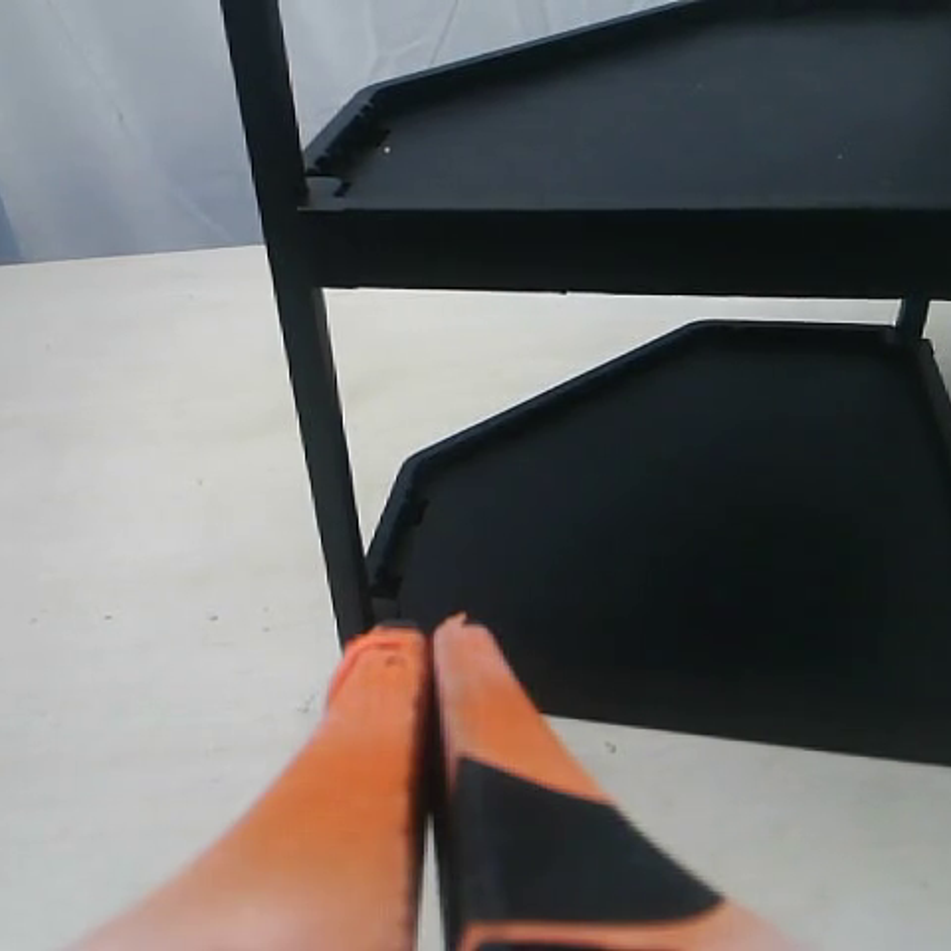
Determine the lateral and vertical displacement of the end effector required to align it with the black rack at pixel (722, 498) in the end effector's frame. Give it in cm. Move 12.7cm to the right and 10.1cm down.
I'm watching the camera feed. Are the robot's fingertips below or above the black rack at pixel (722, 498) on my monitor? In the photo, the robot's fingertips are below the black rack at pixel (722, 498).
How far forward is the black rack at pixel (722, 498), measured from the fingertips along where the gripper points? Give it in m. 0.279m forward.
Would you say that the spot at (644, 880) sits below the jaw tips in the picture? Yes.
